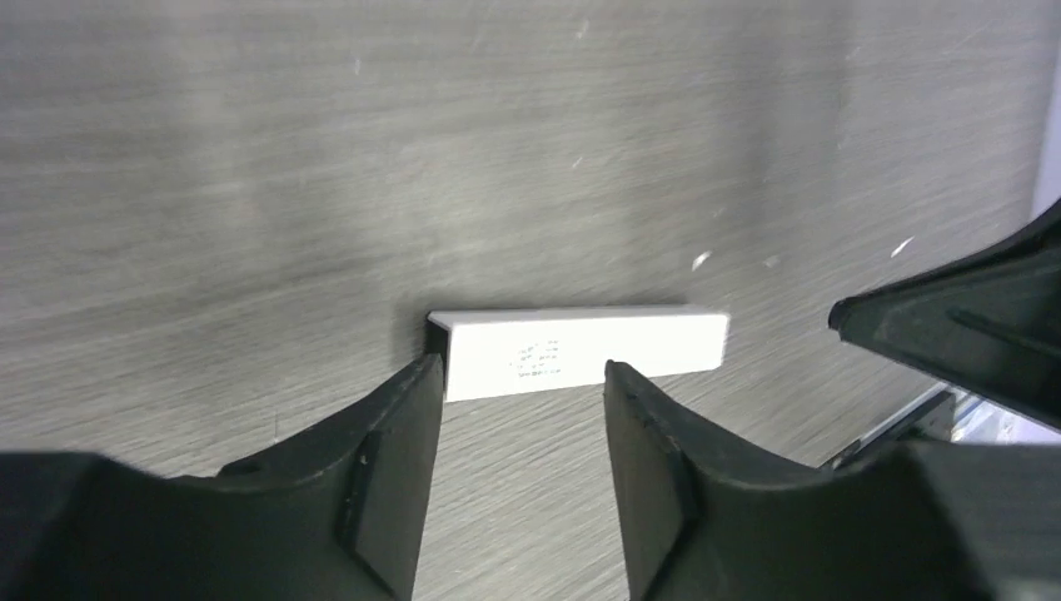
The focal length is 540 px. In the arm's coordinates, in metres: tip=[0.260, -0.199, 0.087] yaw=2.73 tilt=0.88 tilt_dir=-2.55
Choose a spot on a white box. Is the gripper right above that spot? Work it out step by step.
White box: pixel (513, 351)
Going straight down, the gripper lands at: (437, 331)
Gap right in the picture ≈ 0.027 m
Gap up in the picture ≈ -0.010 m
Picture right, in the arm's axes = (cos(yaw), sin(yaw)) = (cos(2.73), sin(2.73)) = (-0.916, 0.400)
Picture up, in the arm's axes = (-sin(yaw), cos(yaw)) = (-0.400, -0.916)
Move = gap right × picture right + gap up × picture up = 0.027 × (-0.916, 0.400) + (-0.010) × (-0.400, -0.916) = (-0.021, 0.020) m
Target = tip + move = (0.260, -0.199) + (-0.021, 0.020) = (0.239, -0.179) m
Length of the move = √((-0.021)² + 0.020²) = 0.029 m
Lined up (within 0.02 m)? 0.029 ≥ 0.02, so no
